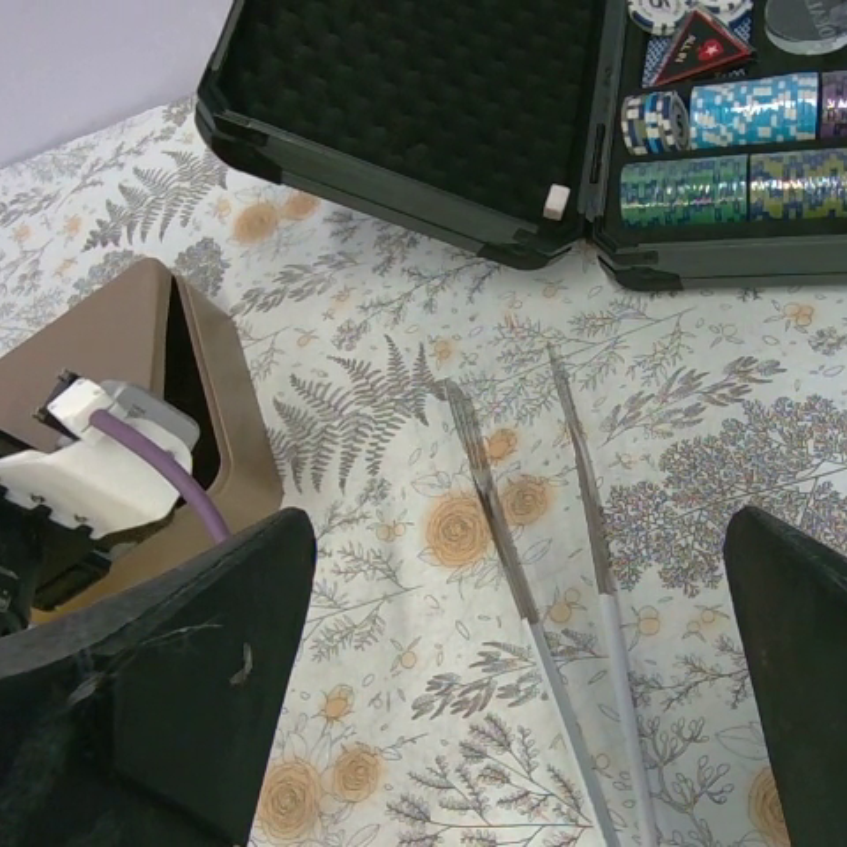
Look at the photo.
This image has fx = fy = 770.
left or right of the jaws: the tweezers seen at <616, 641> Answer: right
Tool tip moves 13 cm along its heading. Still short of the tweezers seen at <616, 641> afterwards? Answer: No
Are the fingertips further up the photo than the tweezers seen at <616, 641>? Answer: Yes
